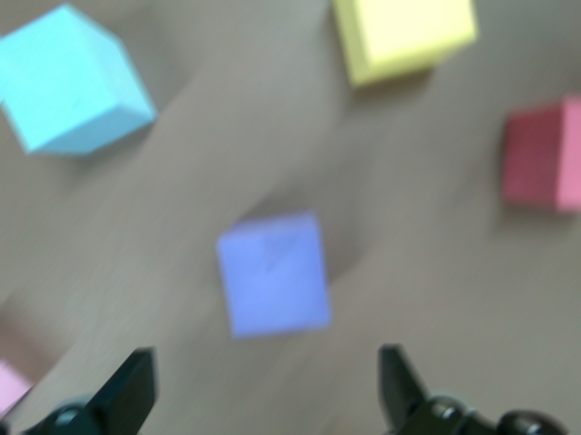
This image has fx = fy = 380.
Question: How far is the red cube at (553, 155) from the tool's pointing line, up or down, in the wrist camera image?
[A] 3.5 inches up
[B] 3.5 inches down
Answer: A

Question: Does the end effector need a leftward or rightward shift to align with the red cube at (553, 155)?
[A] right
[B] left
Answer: A

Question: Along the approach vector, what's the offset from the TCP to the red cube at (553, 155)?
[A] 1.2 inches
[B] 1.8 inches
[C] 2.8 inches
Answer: C

